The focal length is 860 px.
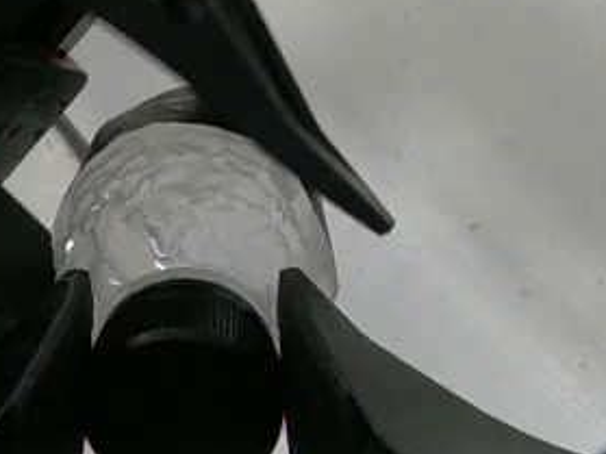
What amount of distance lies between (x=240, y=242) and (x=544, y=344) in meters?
0.224

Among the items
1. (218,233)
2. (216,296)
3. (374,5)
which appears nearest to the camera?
(216,296)

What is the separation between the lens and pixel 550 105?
0.348 metres

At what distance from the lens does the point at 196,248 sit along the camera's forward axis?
0.153 meters

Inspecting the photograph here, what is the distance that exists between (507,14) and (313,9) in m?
0.088

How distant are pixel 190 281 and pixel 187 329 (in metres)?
0.018

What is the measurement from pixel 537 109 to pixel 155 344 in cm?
27.7

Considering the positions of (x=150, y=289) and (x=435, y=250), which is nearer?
(x=150, y=289)

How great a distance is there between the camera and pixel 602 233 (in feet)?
1.118

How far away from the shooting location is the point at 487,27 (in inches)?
14.08

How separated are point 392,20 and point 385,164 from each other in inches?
2.47

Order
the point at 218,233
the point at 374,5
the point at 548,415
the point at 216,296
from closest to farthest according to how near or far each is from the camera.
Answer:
the point at 216,296, the point at 218,233, the point at 548,415, the point at 374,5

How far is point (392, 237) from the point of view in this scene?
0.377 m

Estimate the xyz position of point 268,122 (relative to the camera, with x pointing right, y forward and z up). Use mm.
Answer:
(-7, 172, 21)

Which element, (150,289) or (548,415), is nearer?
(150,289)

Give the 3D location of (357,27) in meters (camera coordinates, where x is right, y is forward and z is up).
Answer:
(0.024, 0.383, 0.090)

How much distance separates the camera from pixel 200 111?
0.185 m

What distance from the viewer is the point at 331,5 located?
0.388 meters

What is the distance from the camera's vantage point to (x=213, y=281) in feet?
0.451

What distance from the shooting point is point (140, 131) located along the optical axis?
0.177m

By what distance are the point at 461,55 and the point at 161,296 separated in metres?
0.266

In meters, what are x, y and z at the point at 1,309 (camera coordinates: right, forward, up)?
(-0.065, 0.178, -0.018)
